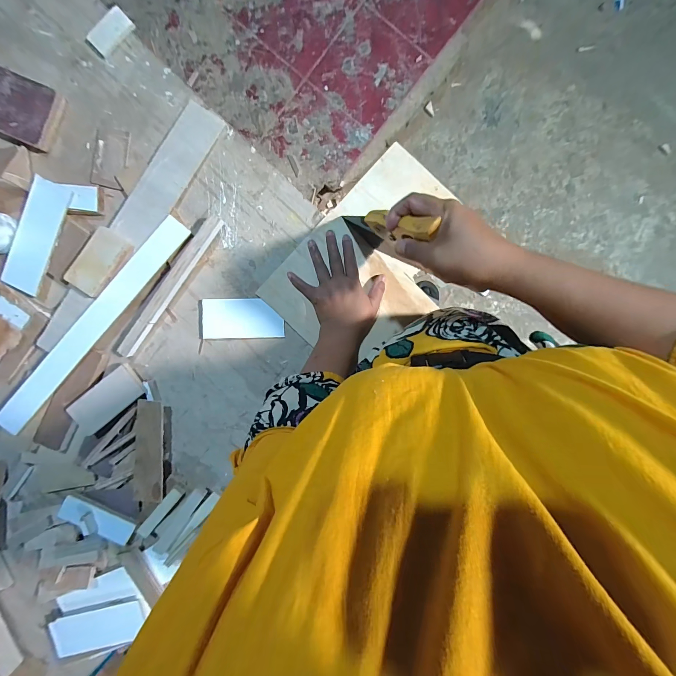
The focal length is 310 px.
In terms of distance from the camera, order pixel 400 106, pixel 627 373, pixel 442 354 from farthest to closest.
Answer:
pixel 400 106
pixel 442 354
pixel 627 373

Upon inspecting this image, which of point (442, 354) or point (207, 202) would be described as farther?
point (207, 202)

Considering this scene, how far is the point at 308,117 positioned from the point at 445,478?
1194 millimetres

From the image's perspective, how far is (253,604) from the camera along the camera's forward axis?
0.144 m

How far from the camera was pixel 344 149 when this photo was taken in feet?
3.436

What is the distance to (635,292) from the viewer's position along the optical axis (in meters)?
0.241

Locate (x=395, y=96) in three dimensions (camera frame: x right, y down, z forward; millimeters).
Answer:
(185, -779, 1016)

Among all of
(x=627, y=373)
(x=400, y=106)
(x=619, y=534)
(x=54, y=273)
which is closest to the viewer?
(x=619, y=534)

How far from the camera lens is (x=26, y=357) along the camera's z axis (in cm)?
52.2

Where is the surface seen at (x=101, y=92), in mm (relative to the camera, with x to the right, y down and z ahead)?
(-374, -387, 497)

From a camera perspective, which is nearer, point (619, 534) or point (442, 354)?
point (619, 534)

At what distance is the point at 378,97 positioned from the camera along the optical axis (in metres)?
1.019

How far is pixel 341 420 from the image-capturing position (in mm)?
220

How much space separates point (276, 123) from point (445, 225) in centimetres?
101.9

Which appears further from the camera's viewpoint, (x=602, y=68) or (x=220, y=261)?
(x=602, y=68)

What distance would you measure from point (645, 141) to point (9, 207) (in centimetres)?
179.8

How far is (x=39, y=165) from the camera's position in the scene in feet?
1.640

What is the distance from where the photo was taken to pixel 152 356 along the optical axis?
0.528m

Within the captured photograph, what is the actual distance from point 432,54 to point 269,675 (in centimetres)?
138.8

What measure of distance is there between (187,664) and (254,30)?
1.439m

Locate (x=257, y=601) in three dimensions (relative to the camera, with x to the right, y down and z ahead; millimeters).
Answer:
(-37, 121, 144)

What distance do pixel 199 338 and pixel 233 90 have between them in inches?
38.35

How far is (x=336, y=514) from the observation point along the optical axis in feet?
0.546
